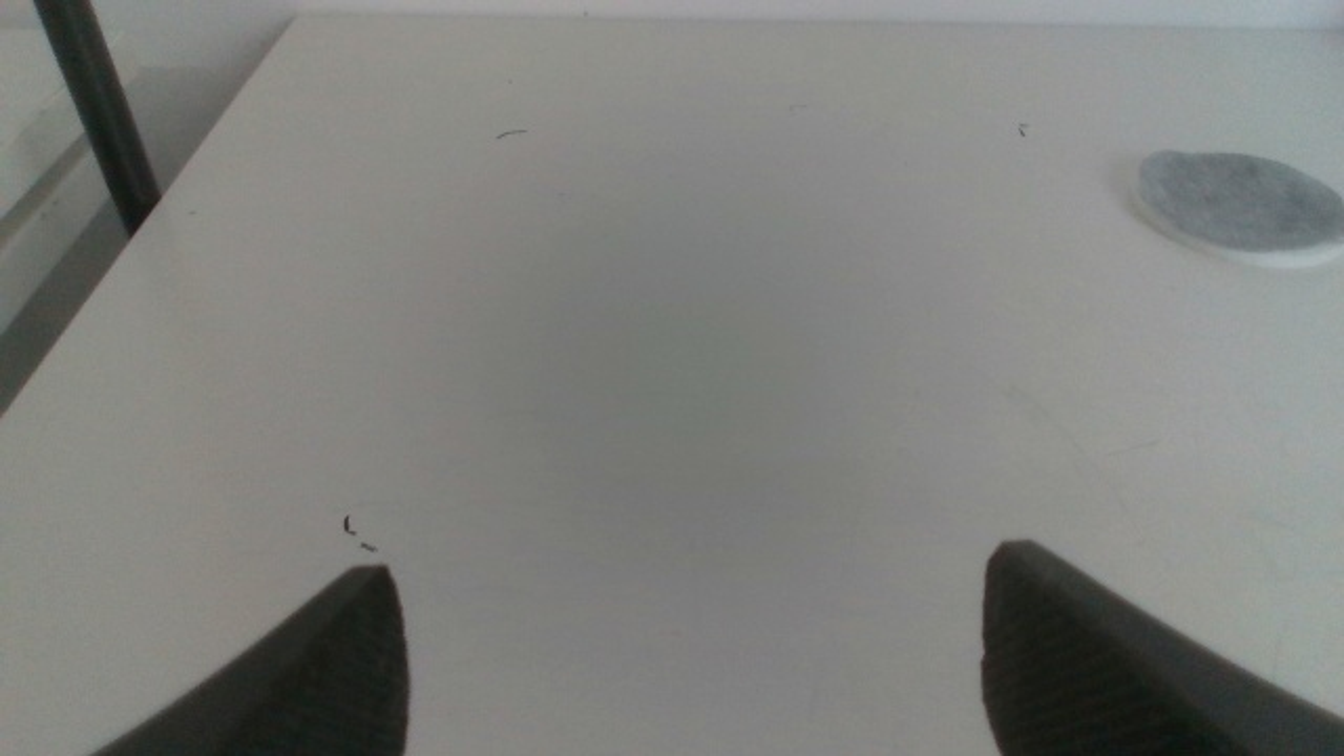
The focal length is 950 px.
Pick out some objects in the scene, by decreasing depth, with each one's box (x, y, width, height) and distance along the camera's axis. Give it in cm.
- gray round pad: [1138, 151, 206, 101]; 41.1 cm
- black metal pole: [34, 0, 126, 233]; 36.4 cm

